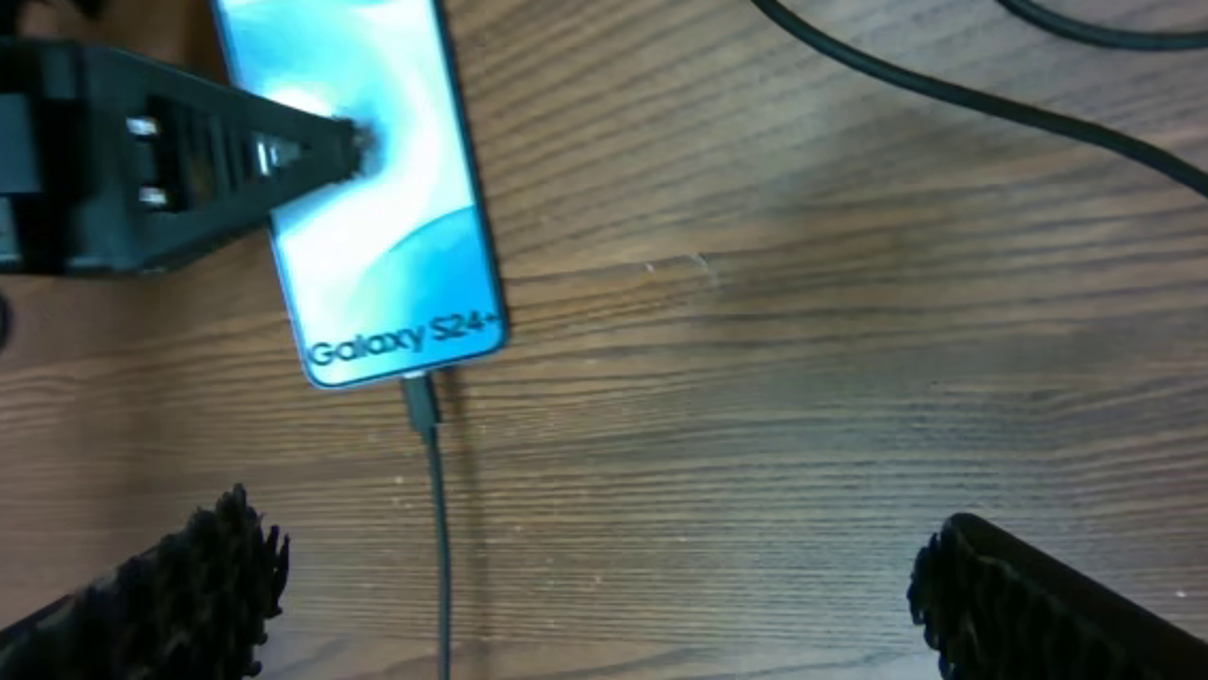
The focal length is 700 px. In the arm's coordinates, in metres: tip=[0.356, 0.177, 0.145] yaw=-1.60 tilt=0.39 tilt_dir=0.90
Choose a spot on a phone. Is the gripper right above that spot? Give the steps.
Phone: pixel (330, 9)
Where the gripper would land: (758, 308)
Error right in the picture ~ -0.157 m
Error up in the picture ~ 0.103 m
Picture right, in the arm's axes = (cos(yaw), sin(yaw)) = (cos(-1.60), sin(-1.60)) = (-0.029, -1.000)
Picture up, in the arm's axes = (-sin(yaw), cos(yaw)) = (1.000, -0.029)
Move = error right * picture right + error up * picture up = -0.157 * (-0.029, -1.000) + 0.103 * (1.000, -0.029) = (0.108, 0.154) m
Goal = tip + move = (0.356, 0.177) + (0.108, 0.154) = (0.464, 0.331) m
Length of the move = sqrt(0.108**2 + 0.154**2) = 0.188 m
Lined up (within 0.02 m)? 0.188 >= 0.02, so no
